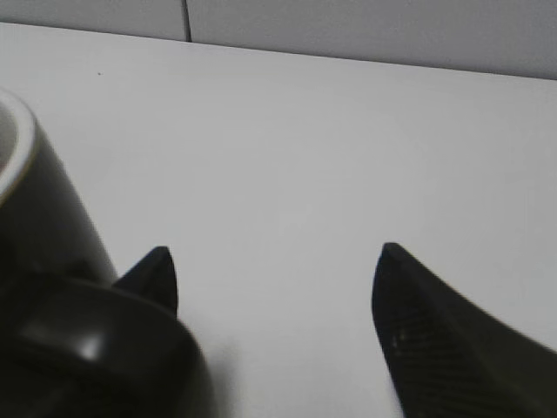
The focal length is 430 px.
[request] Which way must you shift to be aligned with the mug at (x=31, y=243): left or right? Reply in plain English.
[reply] From the hand's current position, the mug at (x=31, y=243) is to the left.
